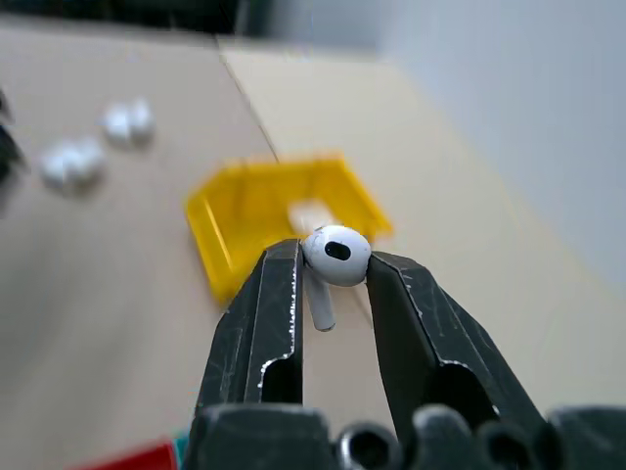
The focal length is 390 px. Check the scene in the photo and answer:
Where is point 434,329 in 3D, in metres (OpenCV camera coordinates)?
(0.021, 0.016, 0.064)

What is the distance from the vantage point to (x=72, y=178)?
401 mm

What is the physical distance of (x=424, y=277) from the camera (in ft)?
0.247

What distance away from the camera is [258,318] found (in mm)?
64

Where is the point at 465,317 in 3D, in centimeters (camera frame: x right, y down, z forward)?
(2.7, 1.5, 6.7)

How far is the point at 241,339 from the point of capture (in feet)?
0.201

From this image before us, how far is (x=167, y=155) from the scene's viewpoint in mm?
475

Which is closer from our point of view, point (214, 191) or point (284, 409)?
point (284, 409)

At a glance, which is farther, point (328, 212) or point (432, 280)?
point (328, 212)

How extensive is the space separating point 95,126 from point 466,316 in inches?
20.39

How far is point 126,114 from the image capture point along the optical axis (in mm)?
493

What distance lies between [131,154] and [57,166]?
8.3 cm

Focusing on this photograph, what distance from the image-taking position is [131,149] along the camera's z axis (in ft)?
1.512

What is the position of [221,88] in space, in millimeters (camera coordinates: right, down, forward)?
(-144, -241, 641)

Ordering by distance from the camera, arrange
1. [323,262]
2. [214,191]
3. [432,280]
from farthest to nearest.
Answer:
[214,191] > [323,262] > [432,280]

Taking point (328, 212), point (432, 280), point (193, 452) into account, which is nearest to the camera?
point (193, 452)

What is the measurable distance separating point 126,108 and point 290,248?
0.521 m

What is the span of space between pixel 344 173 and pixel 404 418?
37.3cm

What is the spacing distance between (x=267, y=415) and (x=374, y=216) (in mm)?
358

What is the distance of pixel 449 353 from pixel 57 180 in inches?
17.54

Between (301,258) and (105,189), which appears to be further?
(105,189)

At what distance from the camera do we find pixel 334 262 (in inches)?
3.81

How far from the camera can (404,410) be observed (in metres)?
0.069
